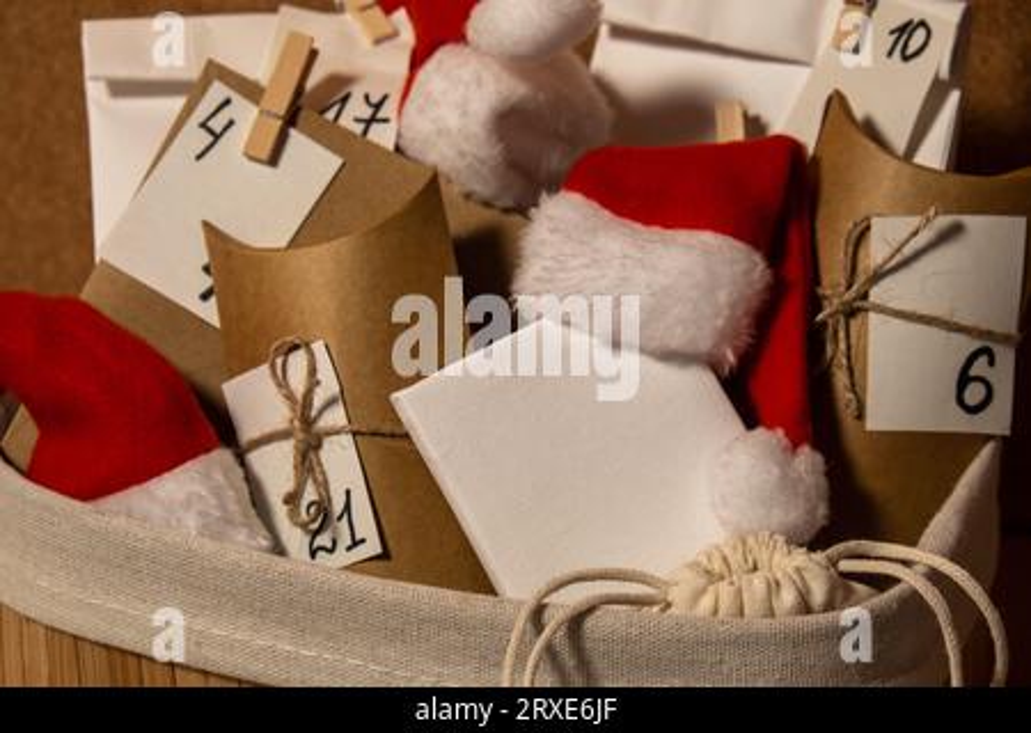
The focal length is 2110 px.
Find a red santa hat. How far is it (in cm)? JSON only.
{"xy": [706, 294], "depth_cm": 56.2}
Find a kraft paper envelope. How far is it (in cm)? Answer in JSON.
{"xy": [363, 360], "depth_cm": 58.6}
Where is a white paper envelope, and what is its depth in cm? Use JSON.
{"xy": [571, 459], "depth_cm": 57.0}
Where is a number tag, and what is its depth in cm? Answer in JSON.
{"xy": [278, 466], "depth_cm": 58.9}
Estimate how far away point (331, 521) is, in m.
0.581
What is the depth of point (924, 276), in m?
0.583
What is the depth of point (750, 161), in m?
0.588
